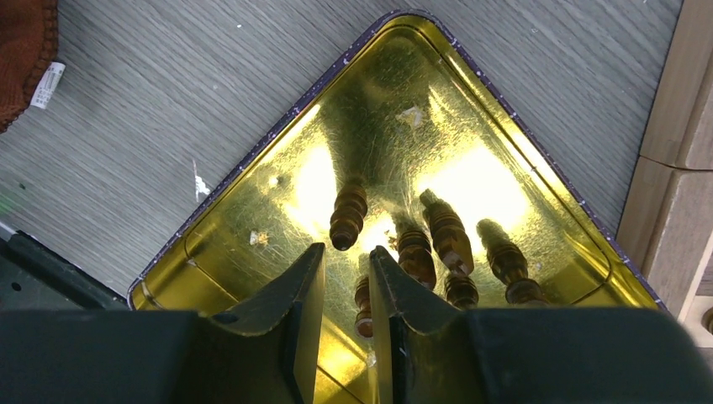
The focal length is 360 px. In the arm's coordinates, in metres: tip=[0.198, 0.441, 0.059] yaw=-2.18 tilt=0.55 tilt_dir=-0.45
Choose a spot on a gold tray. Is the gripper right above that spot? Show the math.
Gold tray: pixel (396, 77)
Going straight down, the gripper lands at: (344, 250)
Gap right in the image ≈ 0.019 m
Gap up in the image ≈ 0.067 m
Image right, in the arm's axes = (cos(yaw), sin(yaw)) = (cos(-2.18), sin(-2.18)) = (-0.572, -0.820)
Image up, in the arm's axes = (-sin(yaw), cos(yaw)) = (0.820, -0.572)
Move = gap right × image right + gap up × image up = 0.019 × (-0.572, -0.820) + 0.067 × (0.820, -0.572) = (0.044, -0.054) m
Target = tip + move = (0.198, 0.441) + (0.044, -0.054) = (0.242, 0.387) m
Distance to move = √(0.044² + (-0.054)²) = 0.070 m
Lined up (within 0.02 m)? 0.070 ≥ 0.02, so no
